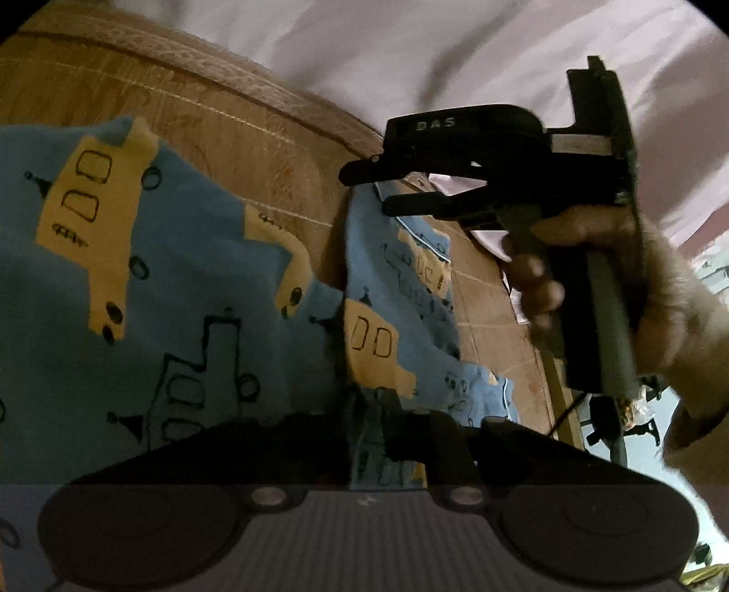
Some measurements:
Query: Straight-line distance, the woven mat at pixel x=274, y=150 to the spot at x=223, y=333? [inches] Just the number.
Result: 5.1
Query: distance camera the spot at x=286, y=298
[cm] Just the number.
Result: 14.6
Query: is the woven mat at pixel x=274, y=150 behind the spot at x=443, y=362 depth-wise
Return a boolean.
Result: false
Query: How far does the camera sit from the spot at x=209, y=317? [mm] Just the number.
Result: 117
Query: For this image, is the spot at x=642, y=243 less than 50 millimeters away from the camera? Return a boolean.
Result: false
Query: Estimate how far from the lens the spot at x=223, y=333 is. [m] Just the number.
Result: 0.120
